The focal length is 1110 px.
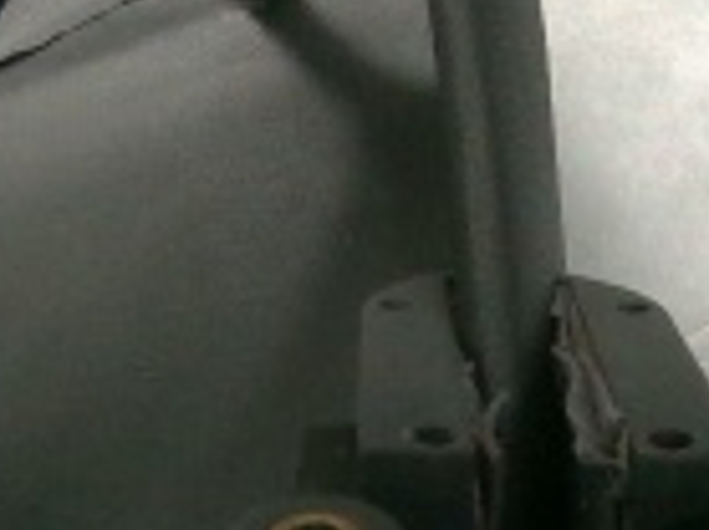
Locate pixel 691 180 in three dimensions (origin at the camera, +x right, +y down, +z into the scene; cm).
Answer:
(6.0, -1.5, 19.5)

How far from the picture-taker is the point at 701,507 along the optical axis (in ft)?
0.260

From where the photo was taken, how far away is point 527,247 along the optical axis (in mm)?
110

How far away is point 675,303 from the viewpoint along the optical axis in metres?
0.182

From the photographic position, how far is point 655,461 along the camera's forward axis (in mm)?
79

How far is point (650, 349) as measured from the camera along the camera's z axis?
97 millimetres

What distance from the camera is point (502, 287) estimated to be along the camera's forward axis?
0.349 ft

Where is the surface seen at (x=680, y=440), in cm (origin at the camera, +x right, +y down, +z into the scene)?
(2.5, 1.3, 8.3)

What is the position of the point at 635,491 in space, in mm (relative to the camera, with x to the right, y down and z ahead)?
(21, 17, 80)

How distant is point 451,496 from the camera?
8.3 centimetres

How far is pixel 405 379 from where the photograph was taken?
9.5 cm

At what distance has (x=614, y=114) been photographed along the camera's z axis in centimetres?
20.8
